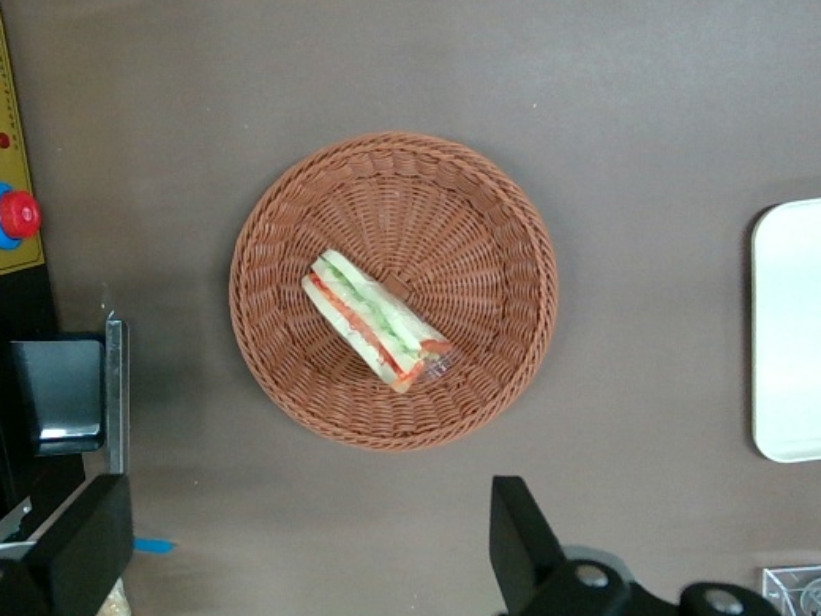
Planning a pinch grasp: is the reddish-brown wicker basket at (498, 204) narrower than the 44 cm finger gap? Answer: Yes.
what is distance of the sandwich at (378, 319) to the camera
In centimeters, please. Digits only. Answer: 51.4
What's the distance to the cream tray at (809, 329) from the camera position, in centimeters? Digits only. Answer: 59.1
